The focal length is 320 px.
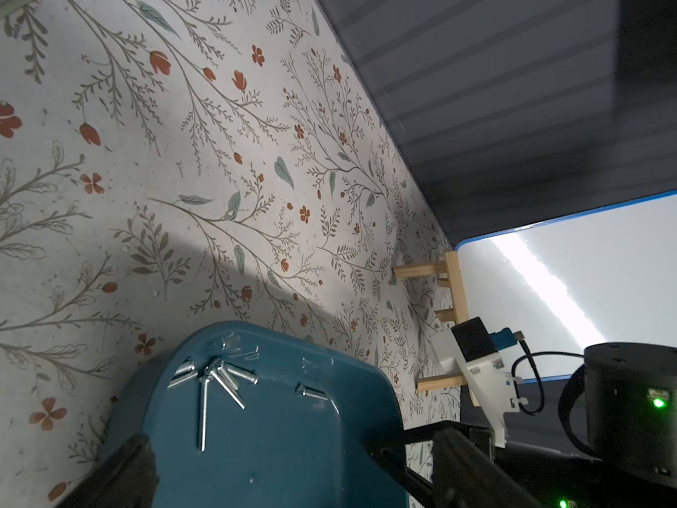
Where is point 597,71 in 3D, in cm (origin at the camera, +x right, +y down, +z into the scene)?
(31.4, -21.1, 46.5)

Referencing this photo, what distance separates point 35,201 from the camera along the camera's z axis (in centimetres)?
13.8

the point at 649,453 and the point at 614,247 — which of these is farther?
the point at 614,247

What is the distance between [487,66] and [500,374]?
385 millimetres

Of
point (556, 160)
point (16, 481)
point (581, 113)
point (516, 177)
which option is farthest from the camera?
point (516, 177)

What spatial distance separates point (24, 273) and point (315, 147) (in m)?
0.278

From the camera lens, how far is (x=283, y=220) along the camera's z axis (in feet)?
0.965

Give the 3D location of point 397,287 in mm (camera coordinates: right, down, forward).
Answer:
(83, 48, 497)

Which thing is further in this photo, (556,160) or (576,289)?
(556,160)

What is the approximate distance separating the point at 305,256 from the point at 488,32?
0.353 metres

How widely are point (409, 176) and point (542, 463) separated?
0.443 meters

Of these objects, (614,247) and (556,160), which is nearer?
(614,247)

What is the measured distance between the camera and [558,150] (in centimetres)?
56.9

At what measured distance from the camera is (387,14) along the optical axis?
43.1 centimetres

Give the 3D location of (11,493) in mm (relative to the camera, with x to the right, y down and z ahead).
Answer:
(-145, 100, 118)

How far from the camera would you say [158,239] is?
0.189 metres

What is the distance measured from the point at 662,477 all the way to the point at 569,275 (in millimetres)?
299

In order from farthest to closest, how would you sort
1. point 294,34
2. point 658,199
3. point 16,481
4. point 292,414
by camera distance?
1. point 658,199
2. point 294,34
3. point 292,414
4. point 16,481

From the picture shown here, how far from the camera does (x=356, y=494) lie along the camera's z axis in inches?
11.47

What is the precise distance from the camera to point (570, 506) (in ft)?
0.698

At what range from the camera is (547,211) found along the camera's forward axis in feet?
2.243

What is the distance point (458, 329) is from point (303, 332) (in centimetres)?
13.3

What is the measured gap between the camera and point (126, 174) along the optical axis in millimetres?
177
